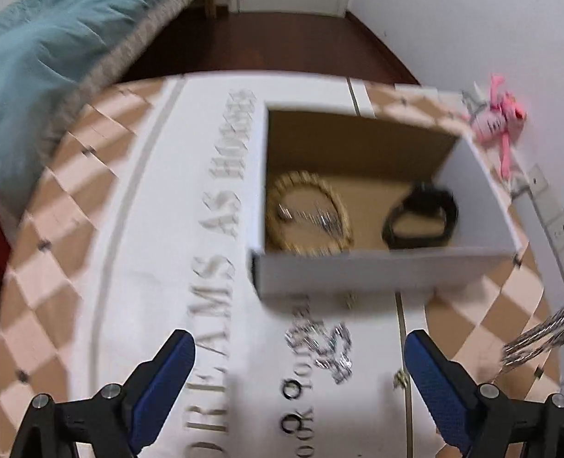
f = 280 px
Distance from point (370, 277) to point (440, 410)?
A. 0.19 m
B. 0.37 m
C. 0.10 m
C

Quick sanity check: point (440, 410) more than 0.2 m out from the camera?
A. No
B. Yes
A

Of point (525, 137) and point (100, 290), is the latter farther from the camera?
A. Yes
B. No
B

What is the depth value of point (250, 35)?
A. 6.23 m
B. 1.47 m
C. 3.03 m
B

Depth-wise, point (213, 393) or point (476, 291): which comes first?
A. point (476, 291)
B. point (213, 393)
B

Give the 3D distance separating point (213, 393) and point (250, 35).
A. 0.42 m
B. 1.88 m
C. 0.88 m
B

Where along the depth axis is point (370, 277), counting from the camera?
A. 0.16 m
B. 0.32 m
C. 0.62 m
A

